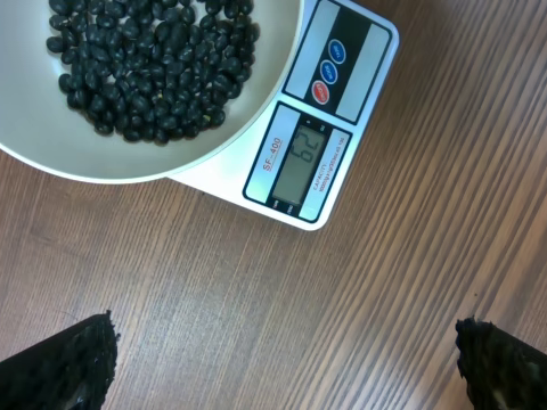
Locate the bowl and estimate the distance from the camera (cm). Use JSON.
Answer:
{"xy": [103, 161], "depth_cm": 19.5}

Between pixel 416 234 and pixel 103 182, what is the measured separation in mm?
215

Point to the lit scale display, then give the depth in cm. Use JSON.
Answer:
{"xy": [307, 161], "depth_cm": 25.1}

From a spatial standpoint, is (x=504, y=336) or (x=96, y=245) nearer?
(x=504, y=336)

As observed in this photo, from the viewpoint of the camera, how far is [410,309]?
0.280m

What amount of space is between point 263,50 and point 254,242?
13.2cm

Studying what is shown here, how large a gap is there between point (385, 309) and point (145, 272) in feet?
0.602

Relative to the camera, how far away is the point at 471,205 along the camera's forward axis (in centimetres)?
27.1

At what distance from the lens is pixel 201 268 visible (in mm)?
278

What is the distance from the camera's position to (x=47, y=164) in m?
0.169

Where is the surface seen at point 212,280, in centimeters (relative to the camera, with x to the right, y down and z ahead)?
(-4.5, 5.6, 27.9)

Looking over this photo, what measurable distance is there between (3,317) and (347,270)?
25.6 centimetres

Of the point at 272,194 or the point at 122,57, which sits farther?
the point at 272,194

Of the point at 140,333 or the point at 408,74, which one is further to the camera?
the point at 140,333

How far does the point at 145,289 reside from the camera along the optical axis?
280 mm

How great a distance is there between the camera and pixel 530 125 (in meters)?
0.265

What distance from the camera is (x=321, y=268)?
0.909 ft

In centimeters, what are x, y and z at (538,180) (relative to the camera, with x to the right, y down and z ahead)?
(20.3, -1.9, 26.9)

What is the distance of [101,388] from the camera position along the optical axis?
9.3 cm
